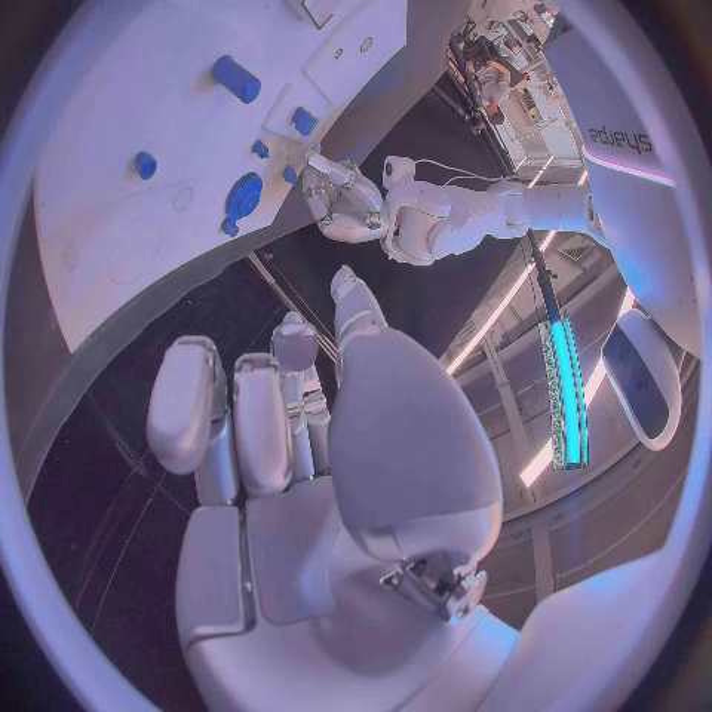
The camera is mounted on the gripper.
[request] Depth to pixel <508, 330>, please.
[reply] The depth is 2879 mm.
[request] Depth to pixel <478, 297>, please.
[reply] The depth is 1252 mm.
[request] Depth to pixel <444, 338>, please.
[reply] The depth is 1319 mm.
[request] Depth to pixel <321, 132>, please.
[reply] The depth is 256 mm.
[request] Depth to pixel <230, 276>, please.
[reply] The depth is 725 mm.
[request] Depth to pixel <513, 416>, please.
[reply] The depth is 1850 mm.
